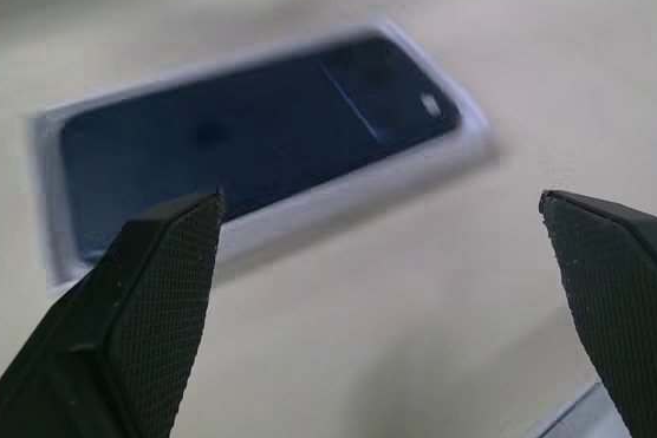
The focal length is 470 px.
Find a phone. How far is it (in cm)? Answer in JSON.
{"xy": [360, 115], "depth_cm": 20.4}
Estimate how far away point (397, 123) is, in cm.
20.1
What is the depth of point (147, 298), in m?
0.07
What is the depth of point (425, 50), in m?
0.23
